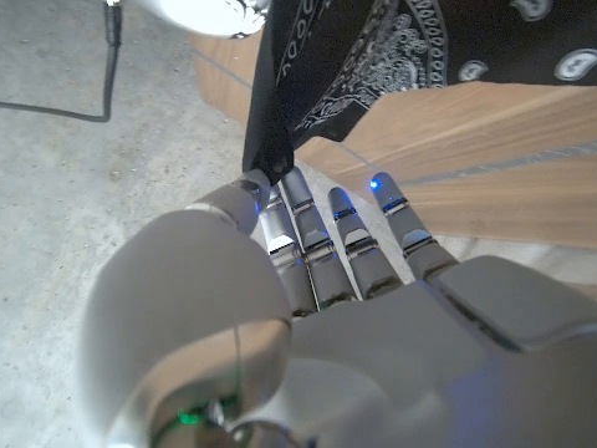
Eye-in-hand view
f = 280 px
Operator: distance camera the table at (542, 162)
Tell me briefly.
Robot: Roughly 0.348 m from the viewpoint.
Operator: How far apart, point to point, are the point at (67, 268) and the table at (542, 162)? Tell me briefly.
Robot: Roughly 0.972 m in a straight line.
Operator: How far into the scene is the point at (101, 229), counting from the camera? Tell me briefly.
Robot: Close to 0.709 m.
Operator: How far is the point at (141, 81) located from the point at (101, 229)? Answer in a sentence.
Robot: I'd say 0.375 m.
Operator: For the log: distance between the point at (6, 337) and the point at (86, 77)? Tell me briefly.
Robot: Around 0.635 m.
